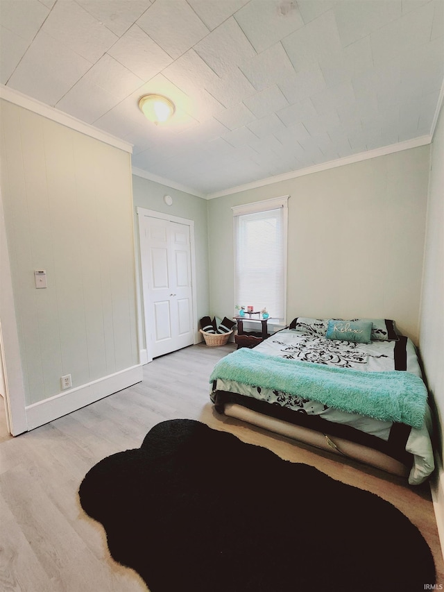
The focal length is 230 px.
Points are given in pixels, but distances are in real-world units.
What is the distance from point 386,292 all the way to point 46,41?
150 inches

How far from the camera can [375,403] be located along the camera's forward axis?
144 centimetres

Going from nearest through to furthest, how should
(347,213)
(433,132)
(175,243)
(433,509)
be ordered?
(433,509) → (433,132) → (347,213) → (175,243)

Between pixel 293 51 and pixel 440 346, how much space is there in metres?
2.14

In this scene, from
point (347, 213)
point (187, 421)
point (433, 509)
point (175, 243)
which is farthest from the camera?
point (175, 243)

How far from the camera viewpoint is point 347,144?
2.70 meters

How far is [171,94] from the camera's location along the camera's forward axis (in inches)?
74.0

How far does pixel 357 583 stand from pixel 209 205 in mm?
4645

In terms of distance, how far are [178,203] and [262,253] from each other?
65.1 inches

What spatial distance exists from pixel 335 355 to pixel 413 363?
24.0 inches

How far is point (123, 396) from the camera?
2506 millimetres

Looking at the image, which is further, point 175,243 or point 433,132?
point 175,243

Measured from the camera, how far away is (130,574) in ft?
3.32

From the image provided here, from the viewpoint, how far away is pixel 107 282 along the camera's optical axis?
251 centimetres

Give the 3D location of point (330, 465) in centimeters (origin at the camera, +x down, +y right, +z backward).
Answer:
(114, 73, -156)

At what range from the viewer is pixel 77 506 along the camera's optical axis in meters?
1.31

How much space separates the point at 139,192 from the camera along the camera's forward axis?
332cm

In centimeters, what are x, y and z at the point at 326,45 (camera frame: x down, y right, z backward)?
(-162, 67, -150)

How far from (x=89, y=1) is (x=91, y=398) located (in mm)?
2912

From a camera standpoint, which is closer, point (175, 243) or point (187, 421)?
point (187, 421)

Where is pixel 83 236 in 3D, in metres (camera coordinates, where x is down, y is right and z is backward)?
(-0.59, -1.37, -2.29)

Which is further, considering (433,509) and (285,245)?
(285,245)

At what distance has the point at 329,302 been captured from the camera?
334 cm
